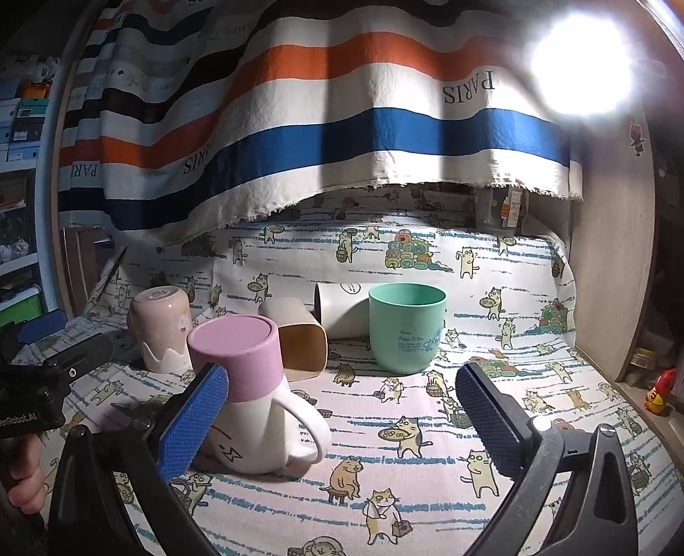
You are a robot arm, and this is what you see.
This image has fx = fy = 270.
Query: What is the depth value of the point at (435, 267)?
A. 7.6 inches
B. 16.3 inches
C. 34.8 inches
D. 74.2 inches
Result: B.
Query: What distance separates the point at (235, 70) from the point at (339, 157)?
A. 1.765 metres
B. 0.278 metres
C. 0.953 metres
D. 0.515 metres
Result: B.
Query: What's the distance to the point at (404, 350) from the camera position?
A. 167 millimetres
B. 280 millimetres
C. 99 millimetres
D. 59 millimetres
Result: B.
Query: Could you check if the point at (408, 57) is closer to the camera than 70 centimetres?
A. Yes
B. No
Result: A.
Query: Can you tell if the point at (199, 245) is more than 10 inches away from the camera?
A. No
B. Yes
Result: B.
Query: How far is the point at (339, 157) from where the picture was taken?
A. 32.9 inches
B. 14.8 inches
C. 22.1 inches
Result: B.
